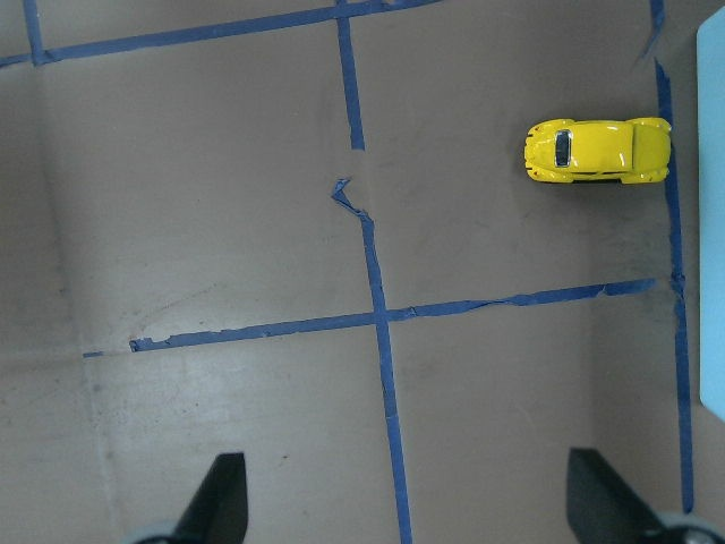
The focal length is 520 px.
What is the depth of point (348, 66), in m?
0.403
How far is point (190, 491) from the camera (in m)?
0.450
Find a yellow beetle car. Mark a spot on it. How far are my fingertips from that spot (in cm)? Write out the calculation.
Where the fingertips would meet: pixel (404, 465), depth ≈ 16.0 cm
Yellow beetle car: pixel (568, 150), depth ≈ 37.3 cm
Ahead = object depth - fingertip depth = 37.3 - 16.0 = 21.3 cm
Right of the fingertips ≈ 13.1 cm
Down from the fingertips ≈ -14.4 cm
Distance = √(ahead² + right² + down²) = √(21.3² + 13.1² + (-14.4)²) = 28.9 cm
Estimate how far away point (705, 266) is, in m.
0.403
